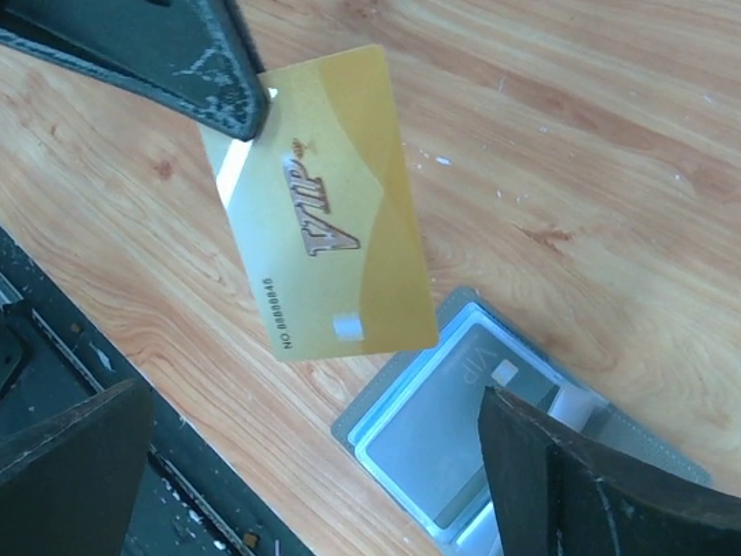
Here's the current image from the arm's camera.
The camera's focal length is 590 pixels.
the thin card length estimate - 0.084 meters
